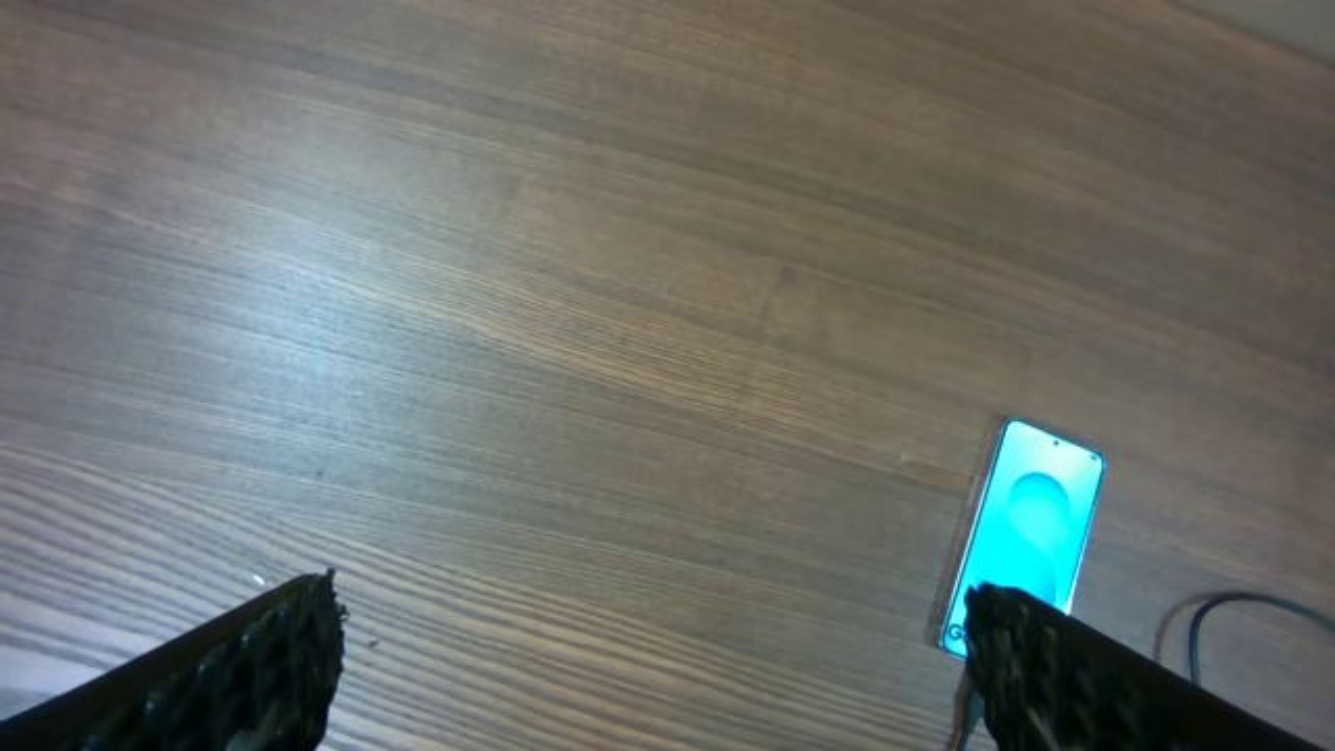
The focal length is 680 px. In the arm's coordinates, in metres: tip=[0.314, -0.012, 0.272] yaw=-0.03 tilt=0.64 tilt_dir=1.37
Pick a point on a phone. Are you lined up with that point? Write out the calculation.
Phone: pixel (1046, 472)
Spot straight below the gripper: (599, 524)
Offset right in the image ~ 0.270 m
Offset up in the image ~ 0.032 m
Image right, in the arm's axes = (cos(yaw), sin(yaw)) = (cos(-0.03), sin(-0.03)) = (1.000, -0.030)
Image up, in the arm's axes = (-sin(yaw), cos(yaw)) = (0.030, 1.000)
Move = offset right * image right + offset up * image up = 0.270 * (1.000, -0.030) + 0.032 * (0.030, 1.000) = (0.271, 0.024) m
Target = tip + move = (0.314, -0.012) + (0.271, 0.024) = (0.585, 0.012) m
Distance to move = sqrt(0.271**2 + 0.024**2) = 0.272 m
Lined up (within 0.02 m)? 0.272 >= 0.02, so no
